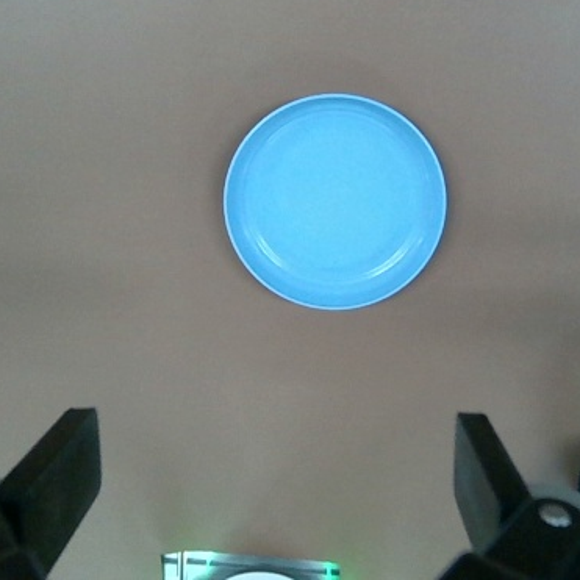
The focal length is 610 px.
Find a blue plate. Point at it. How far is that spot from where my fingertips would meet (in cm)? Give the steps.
Where the fingertips would meet: pixel (282, 427), depth ≈ 16.4 cm
Blue plate: pixel (335, 185), depth ≈ 55.9 cm
Ahead = object depth - fingertip depth = 55.9 - 16.4 = 39.5 cm
Right of the fingertips ≈ 2.2 cm
Down from the fingertips ≈ -8.0 cm
Total distance = sqrt(ahead^2 + right^2 + down^2) = sqrt(39.5^2 + 2.2^2 + (-8.0)^2) = 40.4 cm
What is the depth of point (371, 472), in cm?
64.1
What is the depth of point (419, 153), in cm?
54.5
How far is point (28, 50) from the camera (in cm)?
54.0
